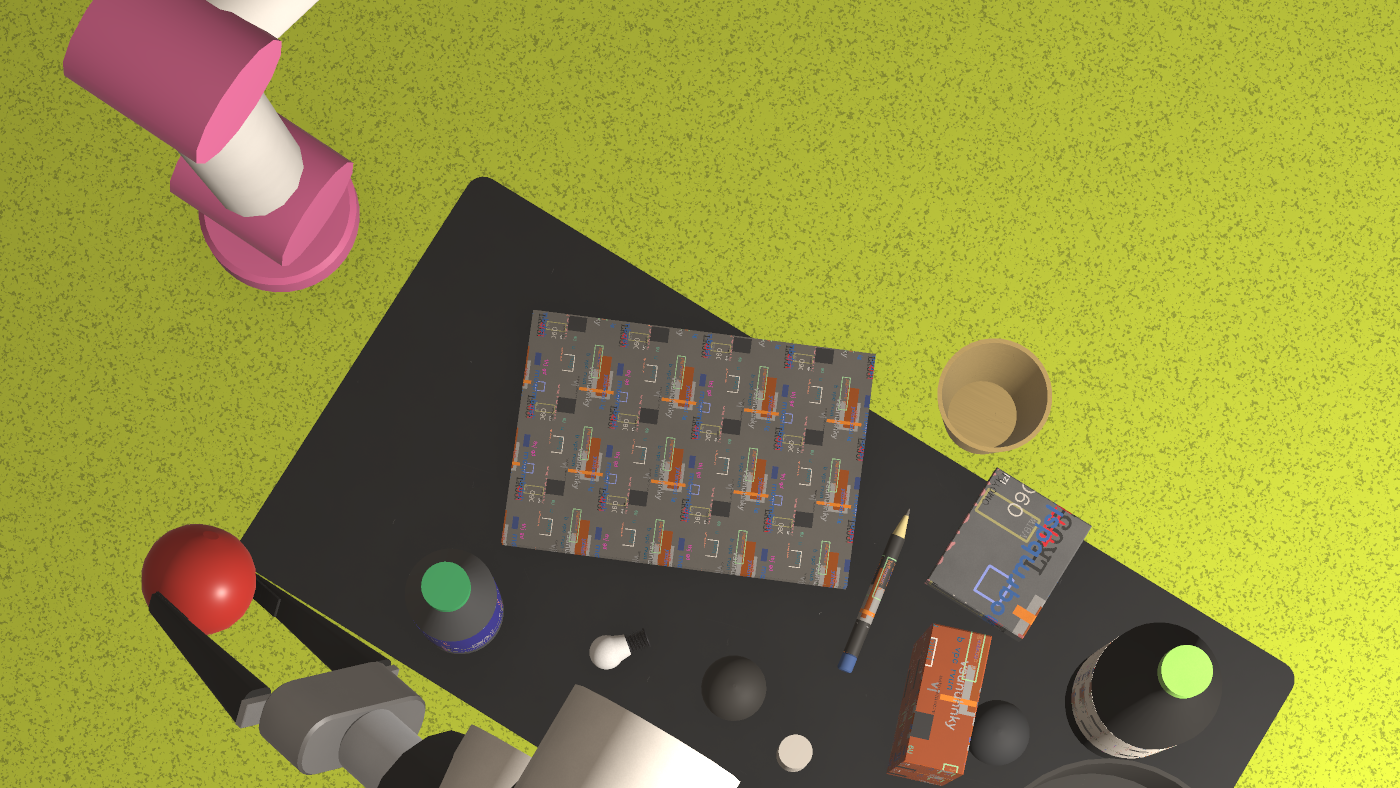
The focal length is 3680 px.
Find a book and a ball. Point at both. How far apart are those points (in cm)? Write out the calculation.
Book: at (689, 449), depth ≈ 244.1 cm
Ball: at (733, 688), depth ≈ 238.9 cm
Gap in the image plane ≈ 15.7 cm
Depth gap = 244.1 - 238.9 = 5.2 cm
Distance = √(gap in the image plane² + depth gap²) = √(15.7² + 5.2²) = 16.5 cm
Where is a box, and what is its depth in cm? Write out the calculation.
Pixel: (1008, 554)
Opposite edges: (972, 612), (1044, 496)
Apparent size = √((1044 - 972)² + (612 - 496)²) = 137 px
Actual size ≈ 9.0 cm
Depth = focal length × actual size / apparent size = 3680 × 9.0 / 137 = 241.8 cm
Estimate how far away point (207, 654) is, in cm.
216.1
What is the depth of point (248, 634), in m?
2.436
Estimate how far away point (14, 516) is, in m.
2.446
